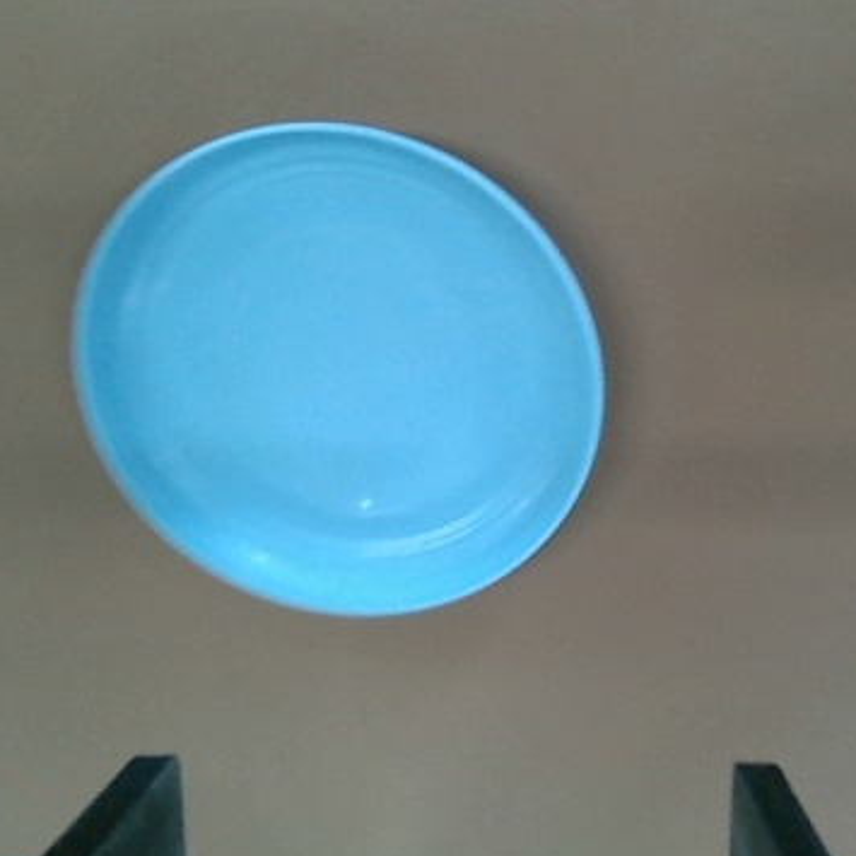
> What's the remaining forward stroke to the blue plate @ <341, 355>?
21.0cm.
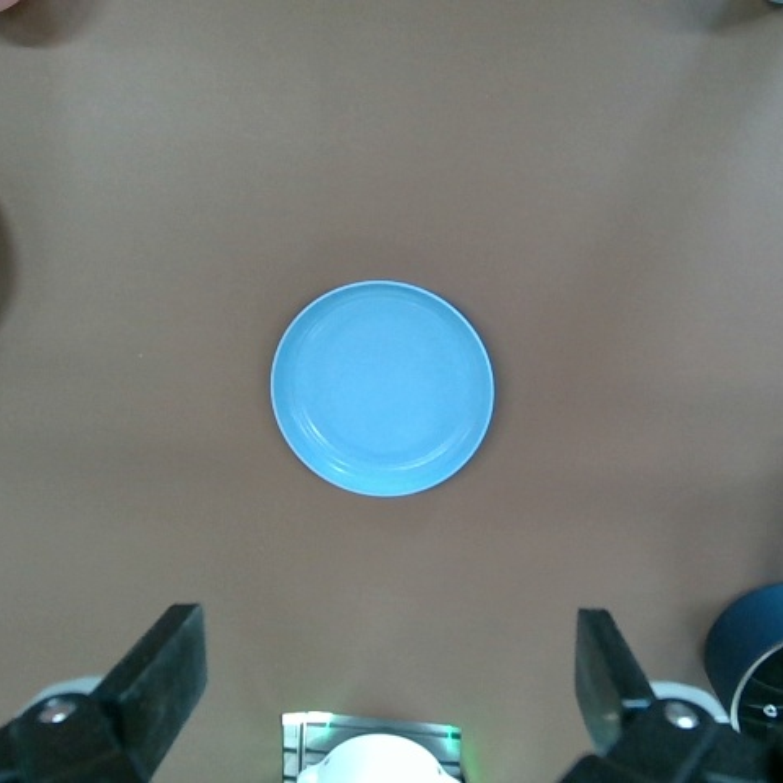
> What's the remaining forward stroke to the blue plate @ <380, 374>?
41.9cm.
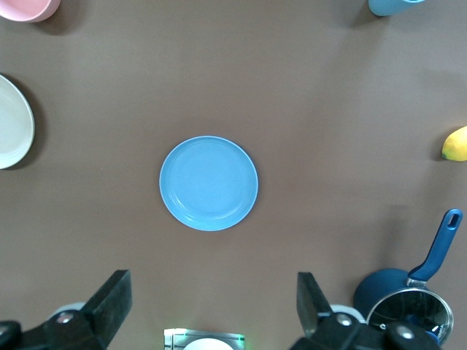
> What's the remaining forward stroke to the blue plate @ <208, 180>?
42.5cm.
